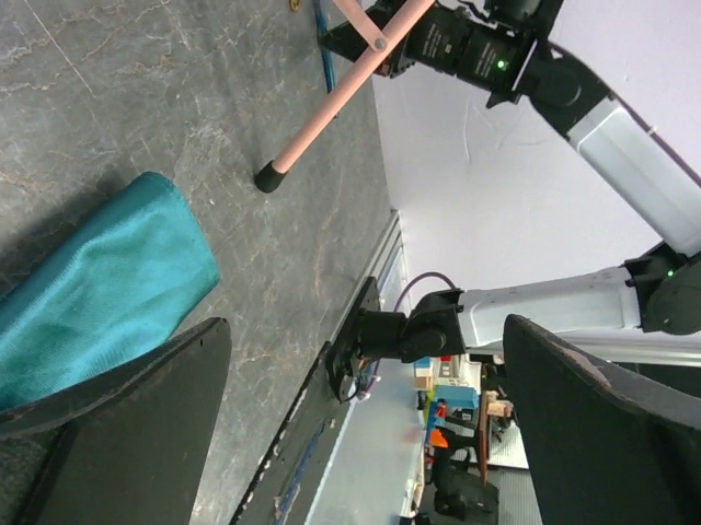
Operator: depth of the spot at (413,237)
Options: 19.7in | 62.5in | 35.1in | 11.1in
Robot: 35.1in
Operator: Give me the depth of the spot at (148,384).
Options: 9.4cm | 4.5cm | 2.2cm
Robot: 9.4cm
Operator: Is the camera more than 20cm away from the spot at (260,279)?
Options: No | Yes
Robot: Yes
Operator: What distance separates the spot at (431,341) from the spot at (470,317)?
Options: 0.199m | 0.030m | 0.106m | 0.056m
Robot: 0.056m
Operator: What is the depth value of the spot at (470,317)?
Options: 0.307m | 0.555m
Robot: 0.555m
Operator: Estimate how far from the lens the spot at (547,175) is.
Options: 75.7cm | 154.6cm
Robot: 75.7cm
